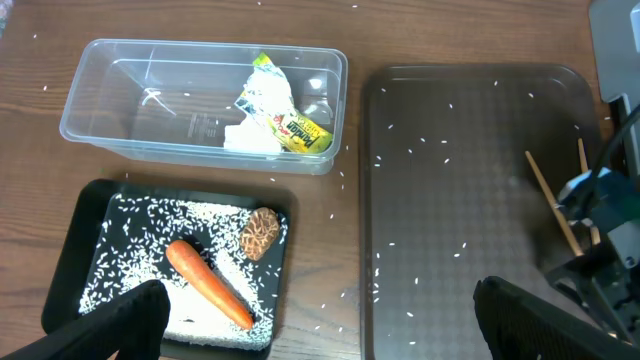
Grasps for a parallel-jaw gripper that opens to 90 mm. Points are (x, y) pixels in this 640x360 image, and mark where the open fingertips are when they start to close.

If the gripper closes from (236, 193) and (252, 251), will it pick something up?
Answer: No

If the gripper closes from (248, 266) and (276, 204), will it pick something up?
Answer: Yes

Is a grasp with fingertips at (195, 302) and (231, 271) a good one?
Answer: Yes

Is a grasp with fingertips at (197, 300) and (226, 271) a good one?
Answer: Yes

